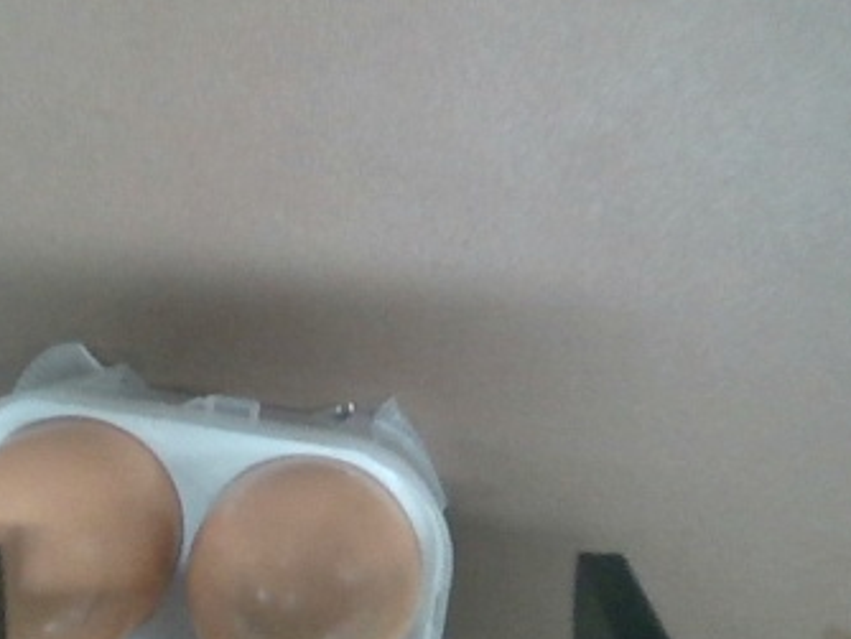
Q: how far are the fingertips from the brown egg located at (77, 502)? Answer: 4.2 centimeters
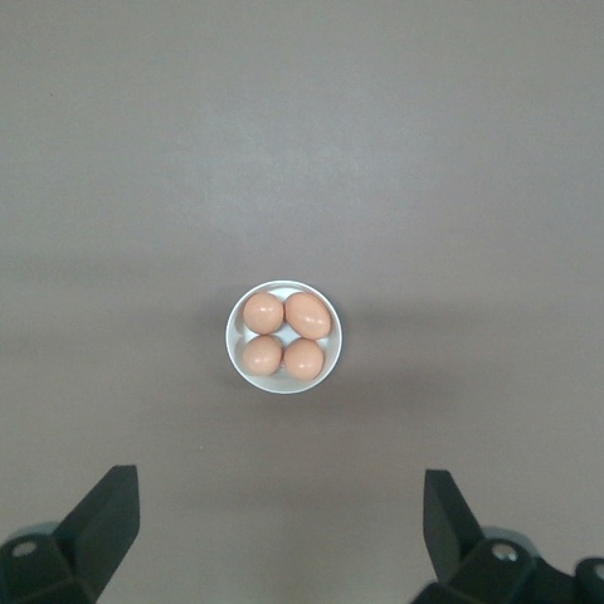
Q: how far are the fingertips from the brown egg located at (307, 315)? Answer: 34.0 centimeters
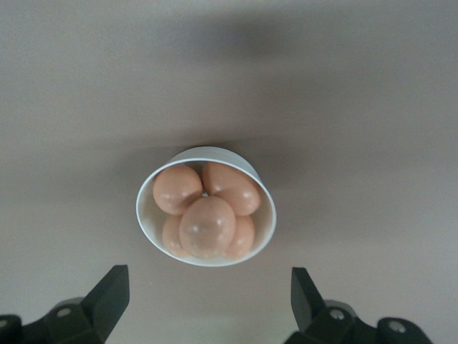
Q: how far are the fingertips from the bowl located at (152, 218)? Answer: 11.2 centimeters
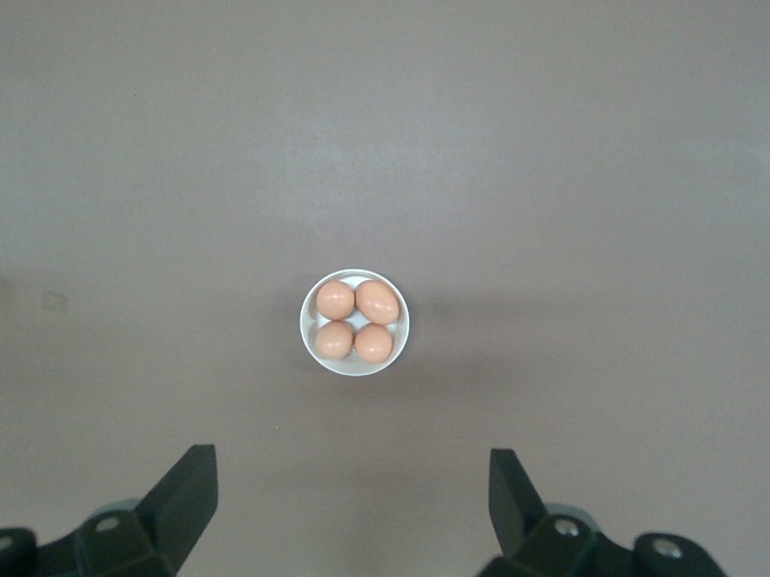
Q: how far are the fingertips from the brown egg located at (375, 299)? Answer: 34.7 centimeters
